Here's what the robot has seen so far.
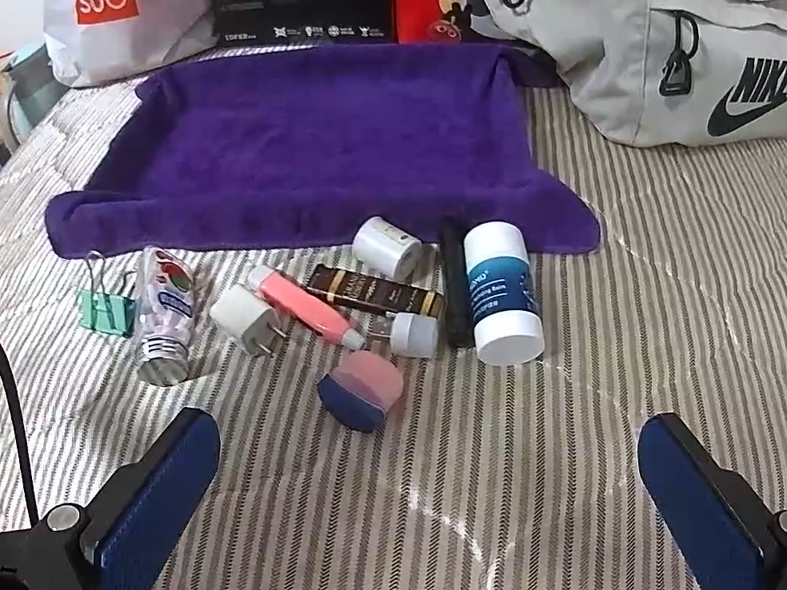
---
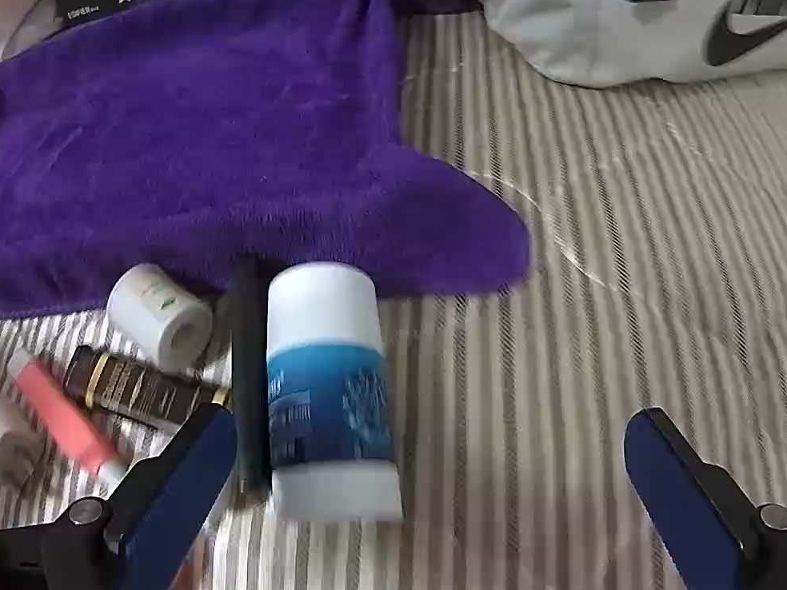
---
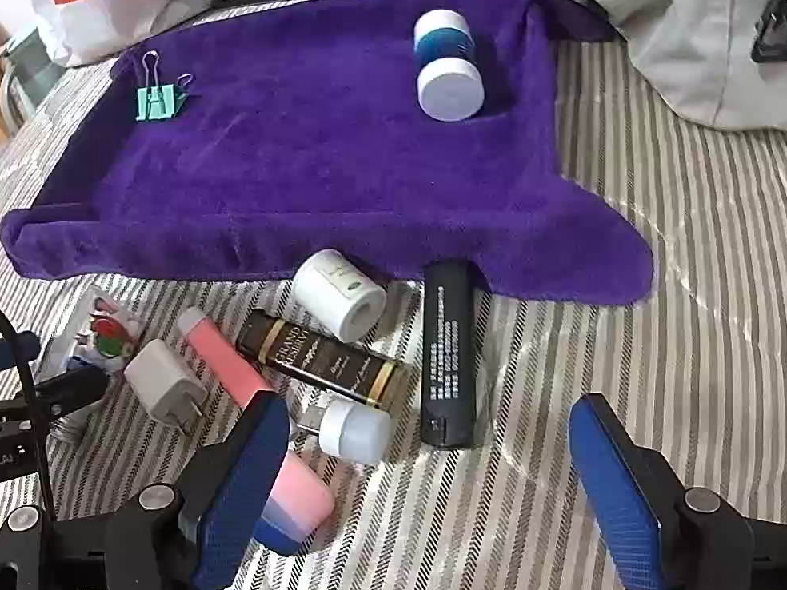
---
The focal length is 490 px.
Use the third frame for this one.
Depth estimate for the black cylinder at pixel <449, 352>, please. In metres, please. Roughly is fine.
Approximately 0.19 meters.
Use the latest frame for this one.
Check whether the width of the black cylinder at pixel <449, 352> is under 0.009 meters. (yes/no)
No.
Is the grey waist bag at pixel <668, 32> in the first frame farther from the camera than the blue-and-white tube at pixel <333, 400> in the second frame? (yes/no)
Yes.
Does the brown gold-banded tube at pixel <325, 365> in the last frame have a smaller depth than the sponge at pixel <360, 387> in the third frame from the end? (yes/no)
Yes.
